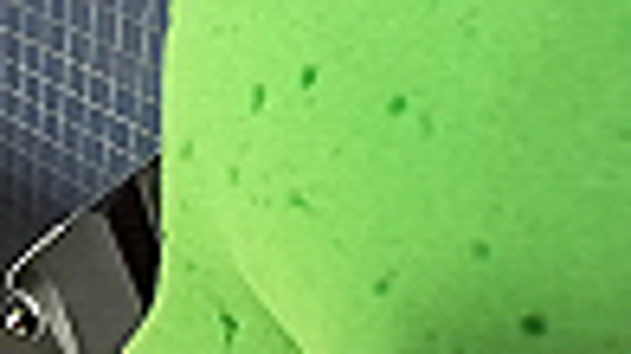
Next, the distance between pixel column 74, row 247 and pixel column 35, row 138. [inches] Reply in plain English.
Somewhere around 20.9 inches.
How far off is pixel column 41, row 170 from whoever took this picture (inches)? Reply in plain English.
Around 39.2 inches.
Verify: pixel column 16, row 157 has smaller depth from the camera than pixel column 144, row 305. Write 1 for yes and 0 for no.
0
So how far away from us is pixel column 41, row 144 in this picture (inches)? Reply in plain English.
Estimated at 38.4 inches.
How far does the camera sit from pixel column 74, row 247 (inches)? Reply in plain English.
Pixel column 74, row 247 sits about 21.2 inches away.
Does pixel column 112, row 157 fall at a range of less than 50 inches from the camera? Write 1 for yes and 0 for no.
1
